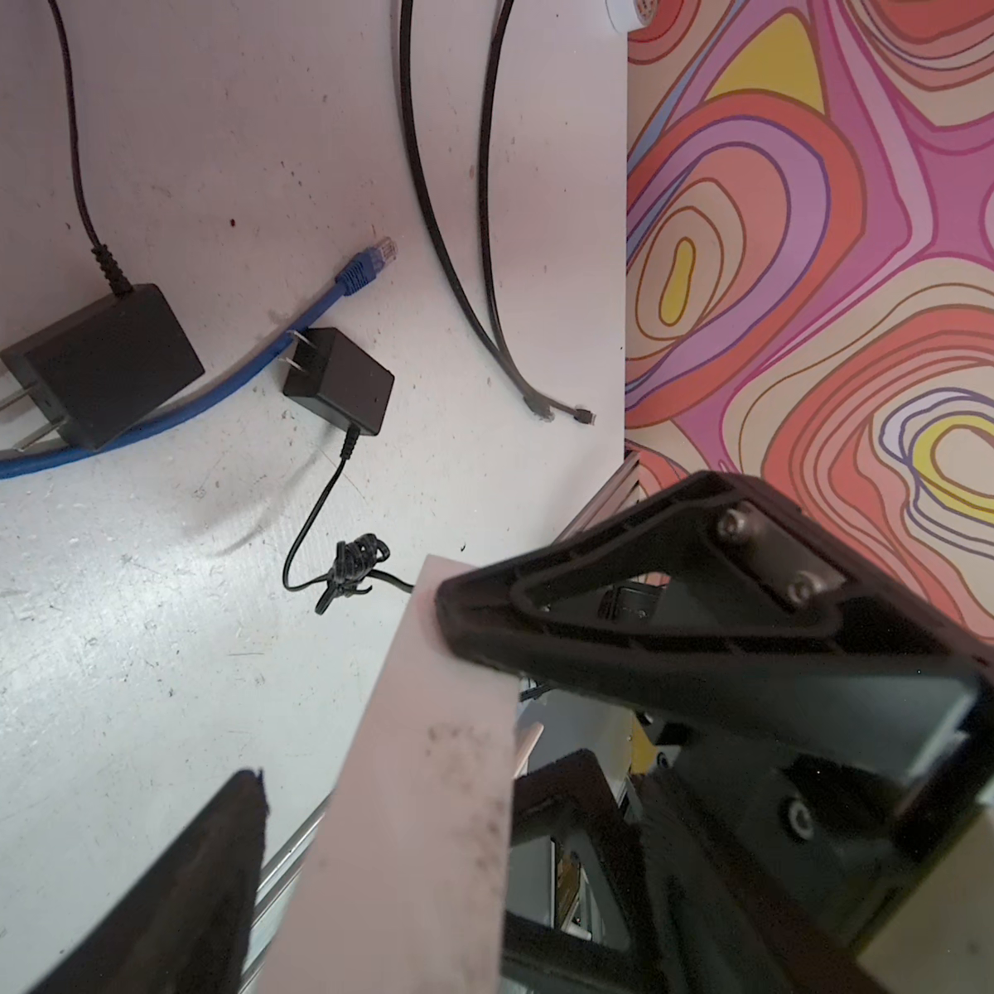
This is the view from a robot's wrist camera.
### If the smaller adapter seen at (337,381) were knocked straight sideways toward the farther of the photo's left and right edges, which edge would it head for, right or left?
Right

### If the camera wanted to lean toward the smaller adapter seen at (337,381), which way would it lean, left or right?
Left

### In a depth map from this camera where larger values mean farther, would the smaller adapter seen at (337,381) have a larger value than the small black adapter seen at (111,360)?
Yes

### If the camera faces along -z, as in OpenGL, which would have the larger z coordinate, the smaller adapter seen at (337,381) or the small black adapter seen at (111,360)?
The small black adapter

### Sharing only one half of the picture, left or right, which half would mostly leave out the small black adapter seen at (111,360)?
Right

